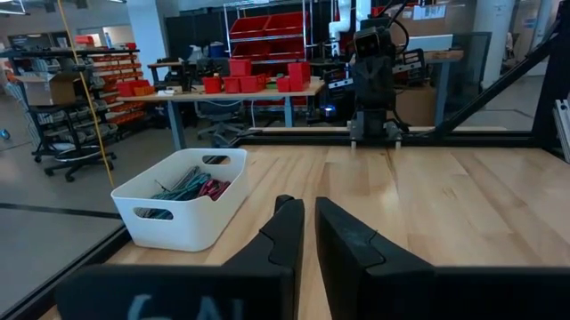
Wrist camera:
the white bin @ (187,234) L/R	left
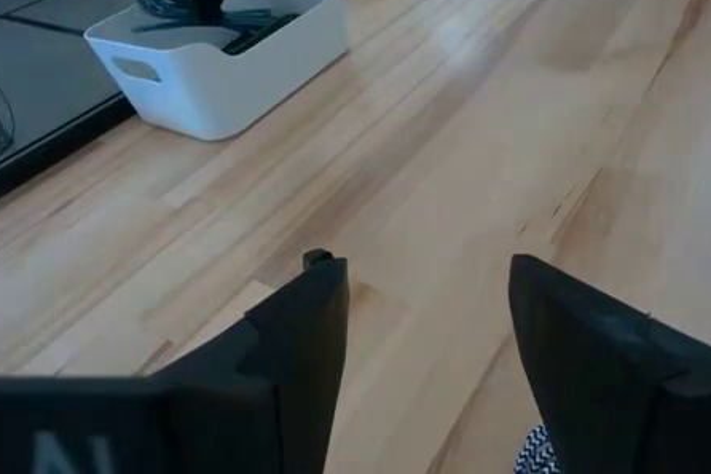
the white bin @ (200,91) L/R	left
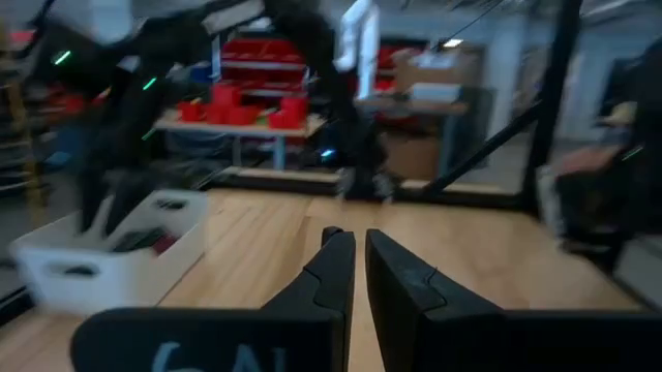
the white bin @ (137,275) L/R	left
